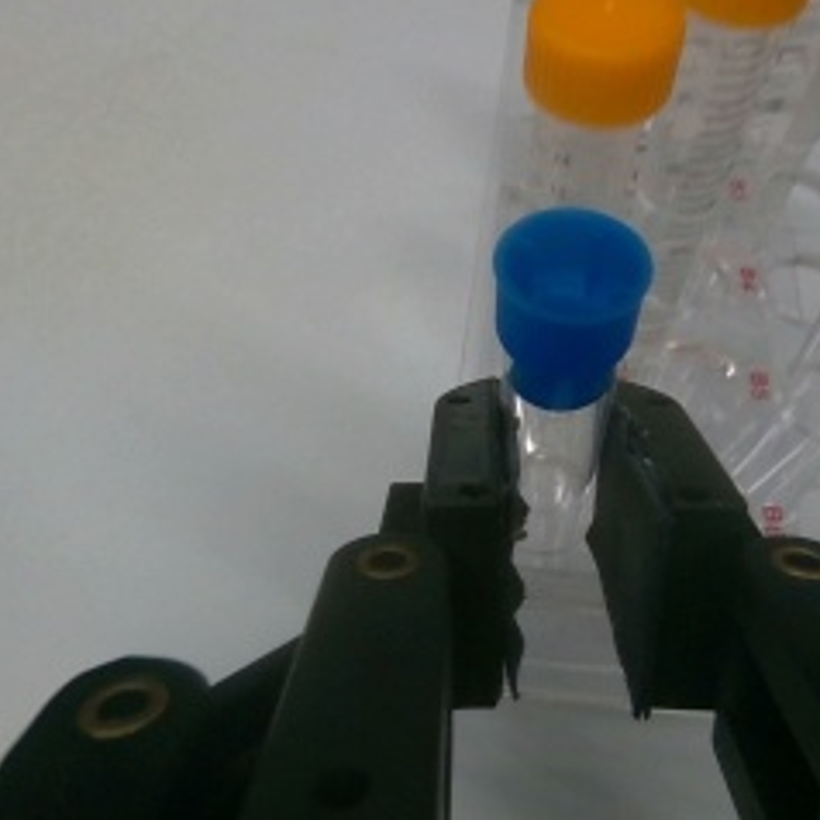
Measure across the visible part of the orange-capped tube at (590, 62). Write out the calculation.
Actual size ~ 2.0 cm
Edges: (525, 62), (677, 62)
Size in the image = 677 - 525 = 152 px
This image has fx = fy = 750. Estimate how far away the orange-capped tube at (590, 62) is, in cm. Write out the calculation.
Depth = focal length * actual size / size in the image = 750 * 2.0 / 152 = 9.9 cm
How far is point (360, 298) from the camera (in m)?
0.224
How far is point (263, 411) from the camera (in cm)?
20.4
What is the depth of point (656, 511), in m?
0.077
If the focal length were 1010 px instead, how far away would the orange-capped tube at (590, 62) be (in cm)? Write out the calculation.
Depth = focal length * actual size / size in the image = 1010 * 2.0 / 152 = 13.3 cm
